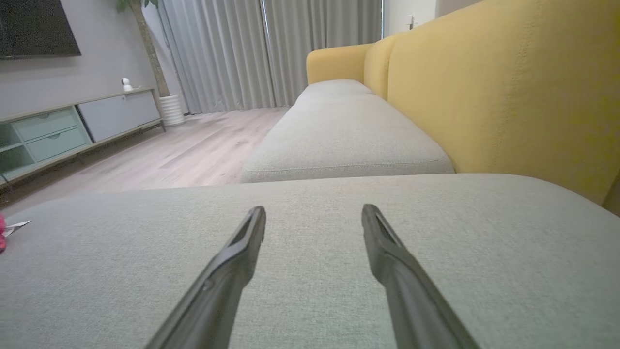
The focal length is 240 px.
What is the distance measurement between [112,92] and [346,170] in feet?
9.992

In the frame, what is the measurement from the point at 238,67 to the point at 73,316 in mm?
3817

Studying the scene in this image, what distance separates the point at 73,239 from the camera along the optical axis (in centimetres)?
32.2

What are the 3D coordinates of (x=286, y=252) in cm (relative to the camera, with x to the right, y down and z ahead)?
(-2.5, 6.3, 25.5)

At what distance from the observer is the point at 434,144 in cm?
62.8

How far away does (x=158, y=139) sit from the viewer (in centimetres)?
248.7

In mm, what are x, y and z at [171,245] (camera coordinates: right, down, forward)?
(-166, 62, 282)

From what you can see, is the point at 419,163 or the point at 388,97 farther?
the point at 388,97

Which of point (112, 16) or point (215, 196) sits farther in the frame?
point (112, 16)

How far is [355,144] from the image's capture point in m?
0.627

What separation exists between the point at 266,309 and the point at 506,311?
19.1cm

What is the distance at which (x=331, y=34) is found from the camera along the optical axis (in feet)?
10.290

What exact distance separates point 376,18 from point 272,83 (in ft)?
5.235

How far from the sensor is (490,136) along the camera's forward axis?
487 millimetres

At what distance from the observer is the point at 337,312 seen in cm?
19.3

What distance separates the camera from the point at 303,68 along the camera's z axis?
10.979ft

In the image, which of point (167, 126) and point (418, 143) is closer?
point (418, 143)
